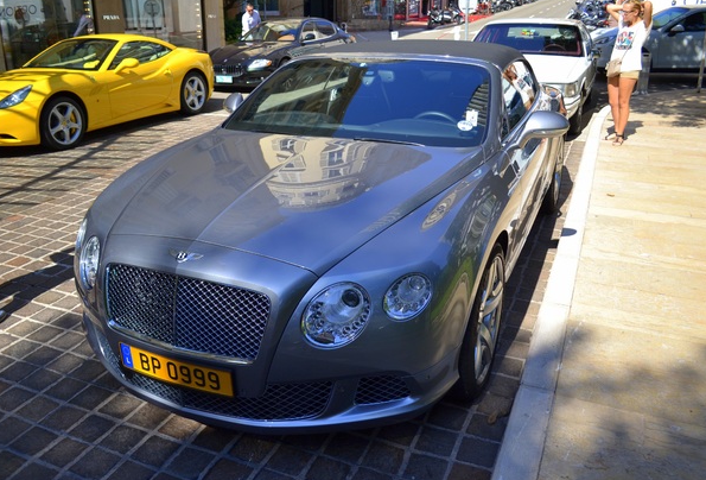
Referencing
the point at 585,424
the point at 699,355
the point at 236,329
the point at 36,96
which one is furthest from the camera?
the point at 36,96

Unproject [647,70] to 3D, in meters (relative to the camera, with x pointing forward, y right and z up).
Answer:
(13.67, 5.85, 3.36)

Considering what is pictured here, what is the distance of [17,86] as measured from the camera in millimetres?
8617

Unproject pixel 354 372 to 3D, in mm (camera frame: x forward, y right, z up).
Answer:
(2707, 5, -525)

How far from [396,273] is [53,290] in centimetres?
305

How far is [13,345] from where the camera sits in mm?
4015

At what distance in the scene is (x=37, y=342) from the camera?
4039 mm

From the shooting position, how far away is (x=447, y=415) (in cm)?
333

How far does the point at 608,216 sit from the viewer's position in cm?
618

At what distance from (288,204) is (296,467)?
45.7 inches

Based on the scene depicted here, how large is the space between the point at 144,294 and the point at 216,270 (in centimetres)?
40

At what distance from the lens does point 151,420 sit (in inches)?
131

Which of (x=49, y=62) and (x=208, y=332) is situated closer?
(x=208, y=332)

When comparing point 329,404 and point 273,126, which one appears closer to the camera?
point 329,404

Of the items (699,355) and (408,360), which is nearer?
(408,360)

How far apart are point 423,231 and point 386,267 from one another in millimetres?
321

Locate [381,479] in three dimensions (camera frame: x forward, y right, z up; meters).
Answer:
(2.89, 0.12, -1.01)

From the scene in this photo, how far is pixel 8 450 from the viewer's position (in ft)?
10.1

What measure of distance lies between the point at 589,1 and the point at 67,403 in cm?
5116

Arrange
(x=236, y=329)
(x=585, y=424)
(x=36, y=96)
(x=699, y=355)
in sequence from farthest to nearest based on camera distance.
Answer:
(x=36, y=96) > (x=699, y=355) > (x=585, y=424) > (x=236, y=329)

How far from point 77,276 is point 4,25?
44.6 feet

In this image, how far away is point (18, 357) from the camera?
153 inches

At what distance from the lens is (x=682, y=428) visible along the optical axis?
126 inches
